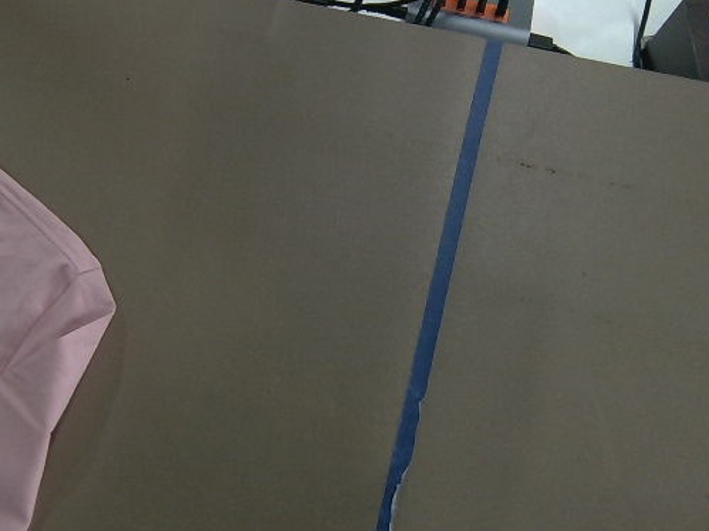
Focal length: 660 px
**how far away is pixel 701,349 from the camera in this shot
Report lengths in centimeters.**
~36.8 centimeters

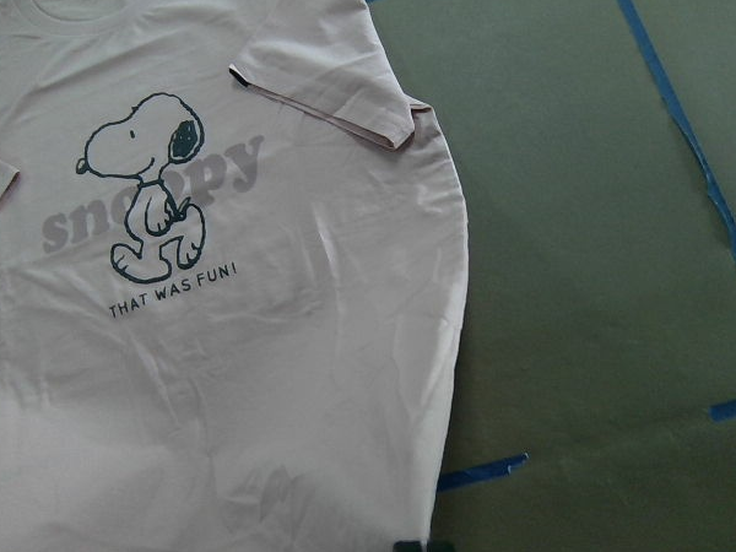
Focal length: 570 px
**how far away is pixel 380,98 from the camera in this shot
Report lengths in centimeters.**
~46.2 centimeters

